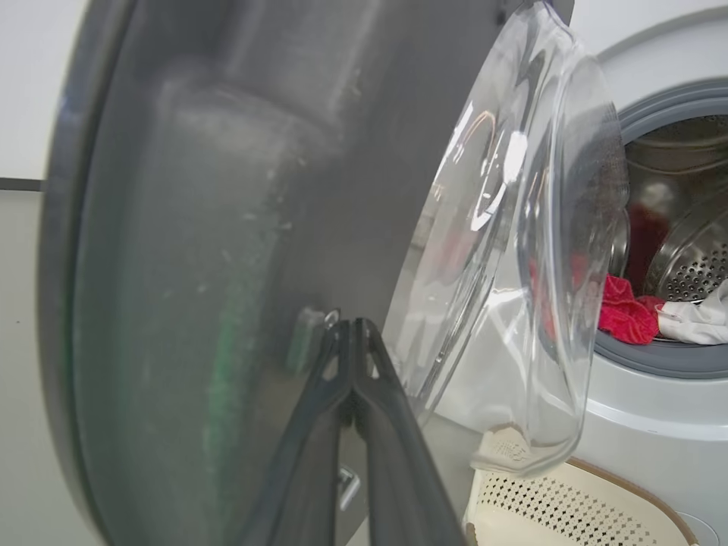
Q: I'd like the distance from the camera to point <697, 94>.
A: approx. 32.2 centimeters
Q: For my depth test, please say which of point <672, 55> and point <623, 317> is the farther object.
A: point <623, 317>
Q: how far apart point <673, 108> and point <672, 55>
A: approx. 4.7 centimeters
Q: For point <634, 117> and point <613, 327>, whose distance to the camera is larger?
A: point <613, 327>
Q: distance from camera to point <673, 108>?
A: approx. 33.5 centimeters
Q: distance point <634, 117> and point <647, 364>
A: approx. 28.8 centimeters
